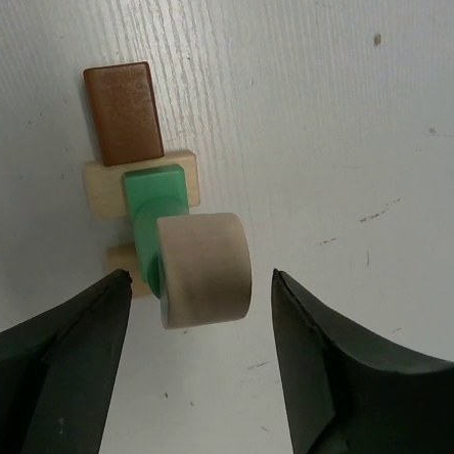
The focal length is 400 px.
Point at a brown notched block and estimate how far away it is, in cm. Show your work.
Position in the image: (120, 90)
Edges: (115, 65), (131, 162)
Span in the image = √((131 − 115)² + (162 − 65)²) = 98 px
Physical span ≈ 4.4 cm
Depth = focal length × physical span ÷ span in the image = 400 × 4.4 ÷ 98 = 18.0 cm
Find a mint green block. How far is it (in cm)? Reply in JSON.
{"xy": [156, 190], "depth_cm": 20.2}
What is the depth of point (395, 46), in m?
0.239
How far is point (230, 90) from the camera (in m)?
0.223
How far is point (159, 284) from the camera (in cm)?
15.4
